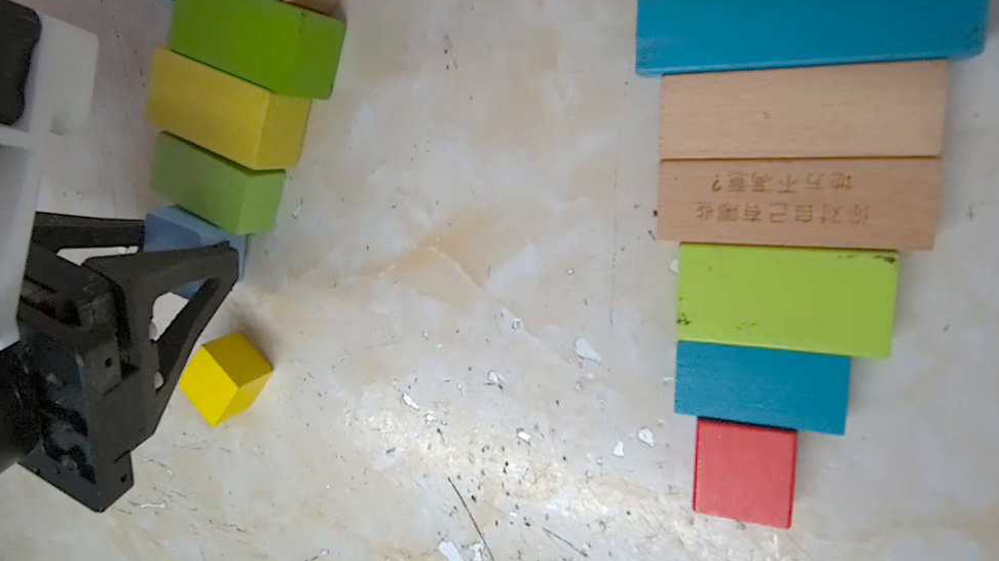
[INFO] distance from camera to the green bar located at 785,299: 21 cm
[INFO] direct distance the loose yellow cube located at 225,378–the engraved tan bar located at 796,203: 23 cm
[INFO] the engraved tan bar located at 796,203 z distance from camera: 21 cm
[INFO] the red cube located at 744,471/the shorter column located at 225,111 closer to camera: the red cube
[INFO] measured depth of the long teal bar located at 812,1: 20 cm
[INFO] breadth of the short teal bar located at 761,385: 2 cm
